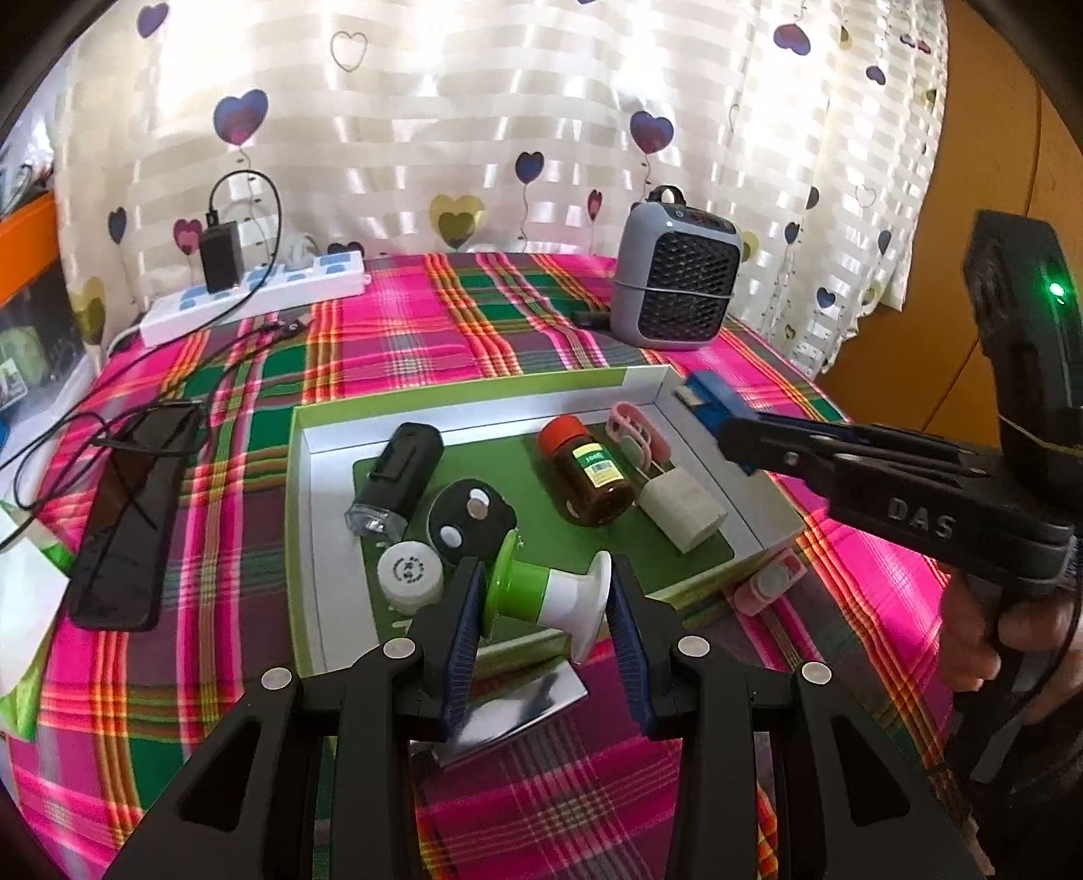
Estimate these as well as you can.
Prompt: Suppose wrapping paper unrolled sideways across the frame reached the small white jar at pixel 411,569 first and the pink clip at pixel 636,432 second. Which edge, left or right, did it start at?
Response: left

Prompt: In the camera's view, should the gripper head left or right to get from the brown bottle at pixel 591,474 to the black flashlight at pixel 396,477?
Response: left

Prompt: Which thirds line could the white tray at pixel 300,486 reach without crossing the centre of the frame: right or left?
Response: left

